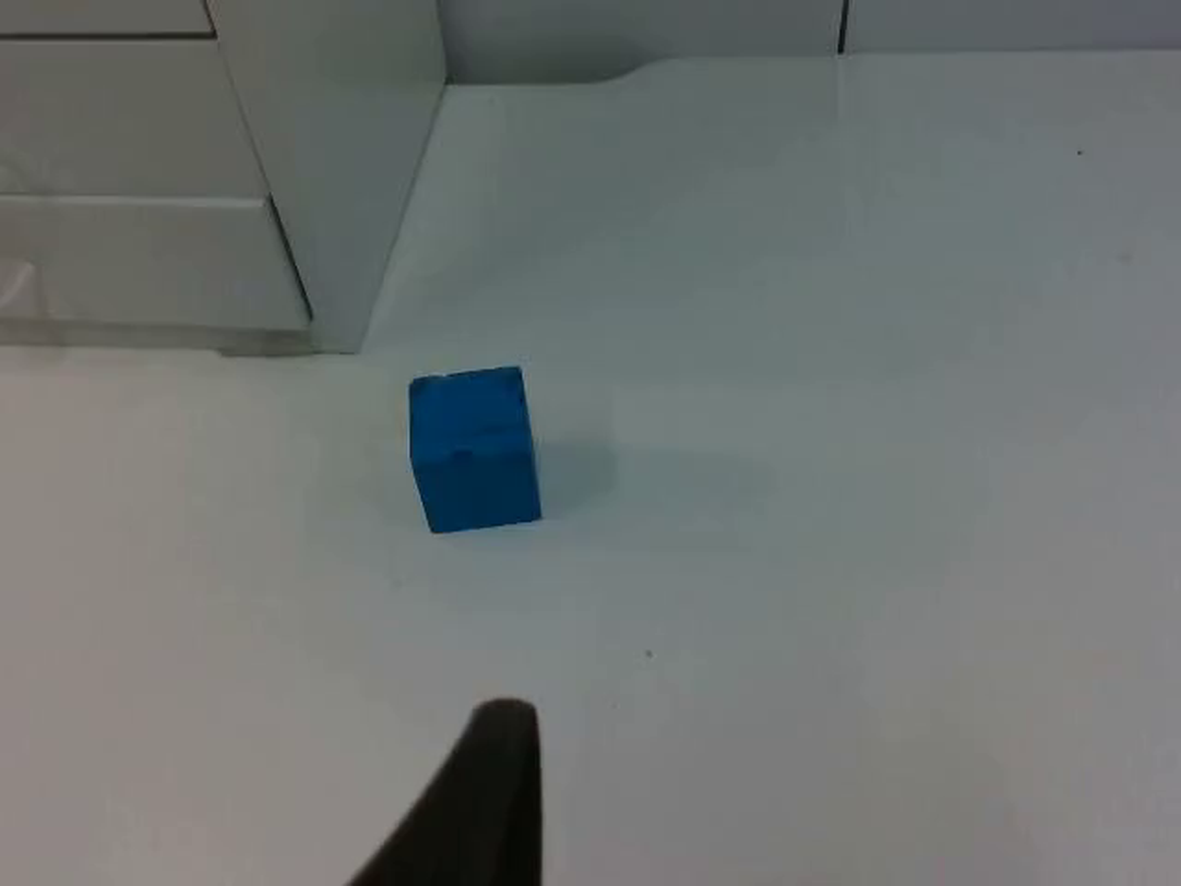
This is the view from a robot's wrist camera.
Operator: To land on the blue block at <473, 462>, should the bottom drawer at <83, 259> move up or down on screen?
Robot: Down
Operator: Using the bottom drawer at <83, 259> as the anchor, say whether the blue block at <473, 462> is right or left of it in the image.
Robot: Right
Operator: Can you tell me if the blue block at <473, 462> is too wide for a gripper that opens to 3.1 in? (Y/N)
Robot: N
